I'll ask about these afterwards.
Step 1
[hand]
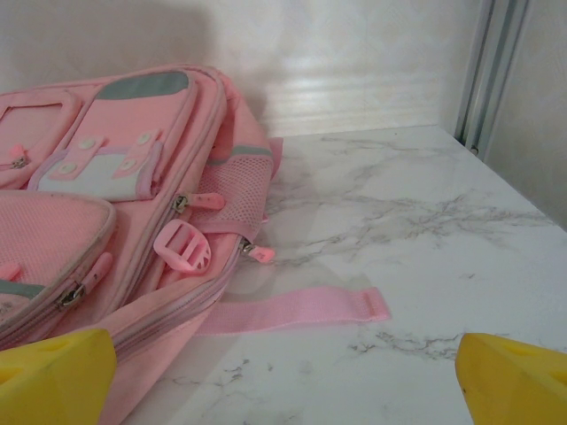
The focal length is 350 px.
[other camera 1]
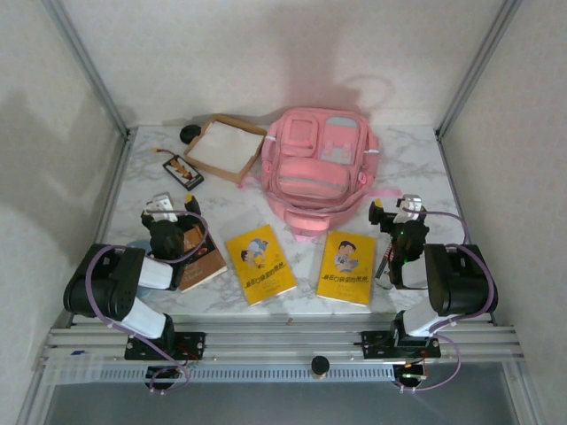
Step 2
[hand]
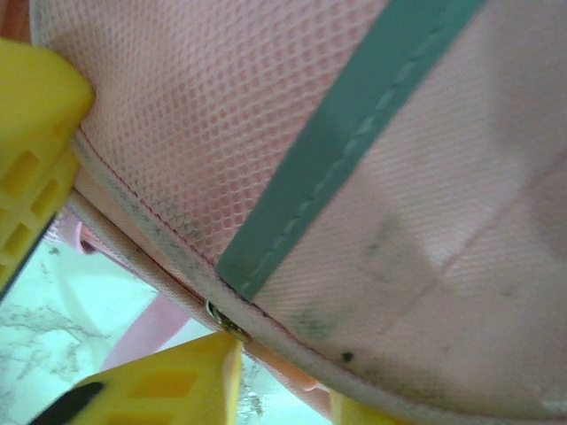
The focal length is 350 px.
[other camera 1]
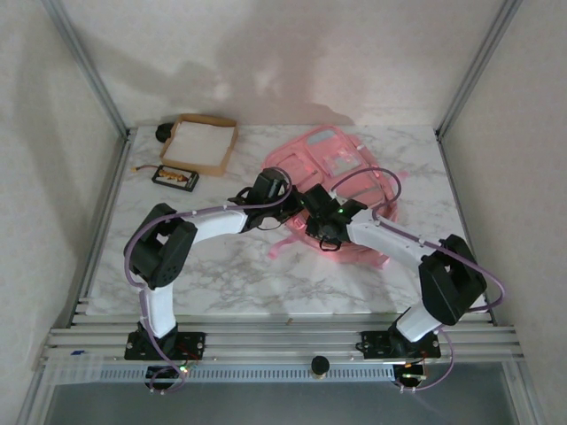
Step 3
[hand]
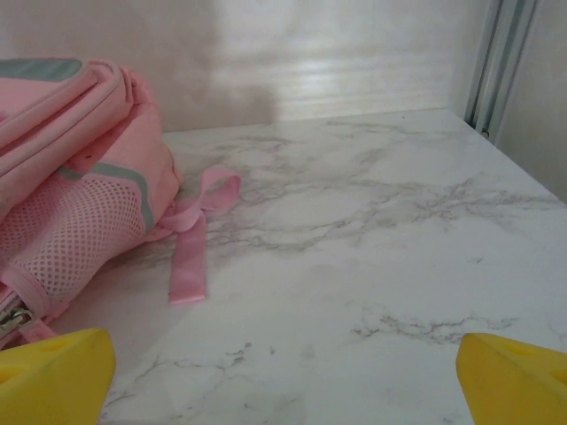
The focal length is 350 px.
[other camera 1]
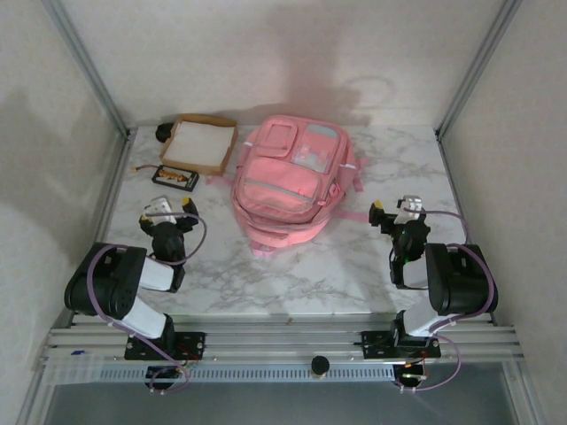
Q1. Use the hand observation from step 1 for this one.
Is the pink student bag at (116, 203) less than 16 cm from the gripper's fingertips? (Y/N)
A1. N.

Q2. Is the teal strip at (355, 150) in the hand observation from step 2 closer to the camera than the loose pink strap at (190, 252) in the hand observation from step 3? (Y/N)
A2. Y.

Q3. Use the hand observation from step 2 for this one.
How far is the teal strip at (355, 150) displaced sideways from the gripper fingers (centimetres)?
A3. 1.2 right

